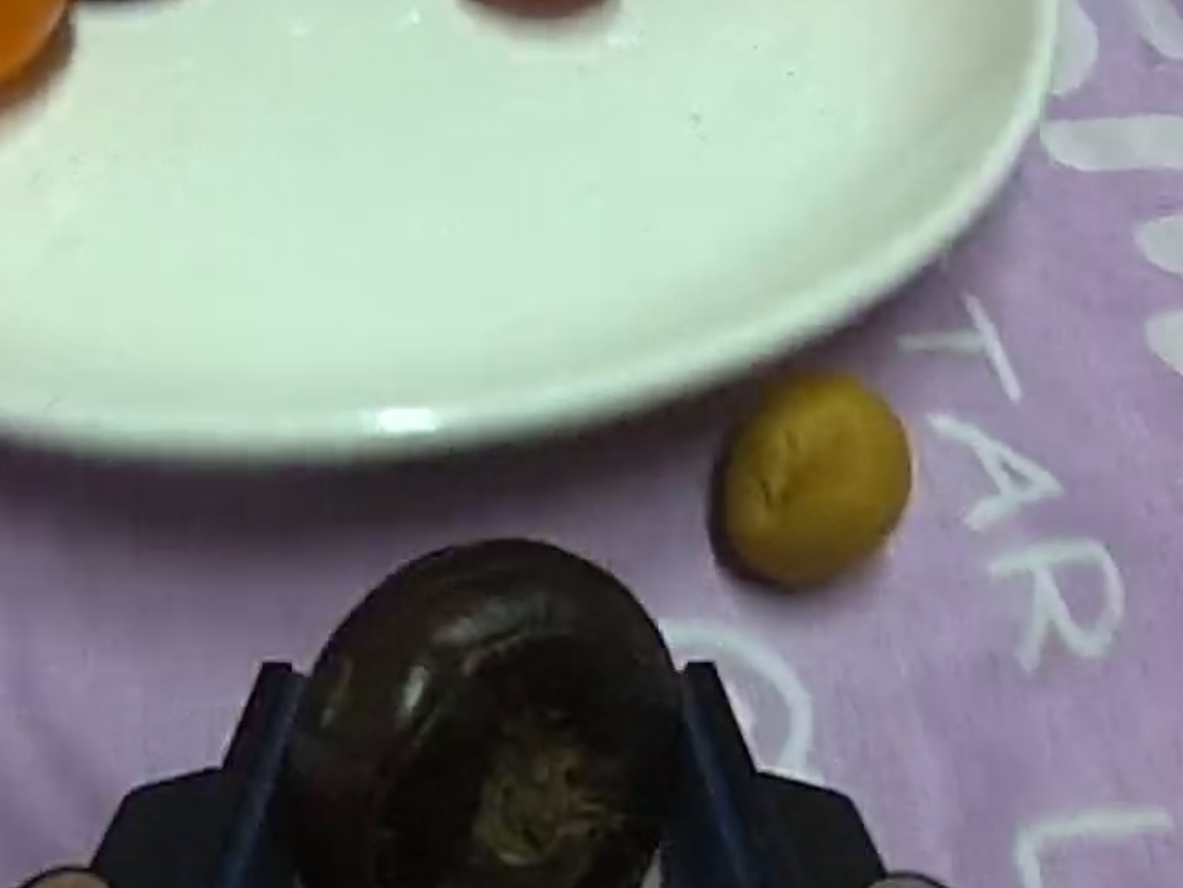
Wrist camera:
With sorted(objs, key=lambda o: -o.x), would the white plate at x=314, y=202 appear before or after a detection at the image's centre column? After.
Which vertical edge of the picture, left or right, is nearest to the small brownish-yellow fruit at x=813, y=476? Right.
